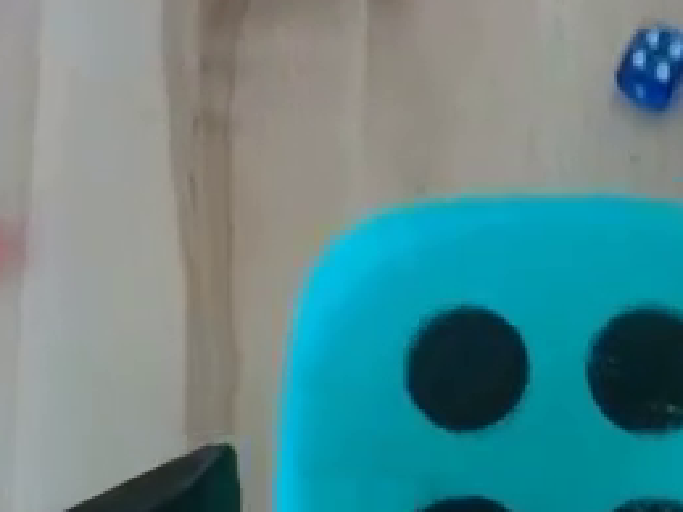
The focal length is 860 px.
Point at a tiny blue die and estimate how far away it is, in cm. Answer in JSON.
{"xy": [657, 59], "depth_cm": 19.0}
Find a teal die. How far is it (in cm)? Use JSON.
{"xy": [557, 465], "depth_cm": 10.4}
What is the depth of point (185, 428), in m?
0.203
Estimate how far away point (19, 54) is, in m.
0.223
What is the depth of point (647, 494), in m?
0.102
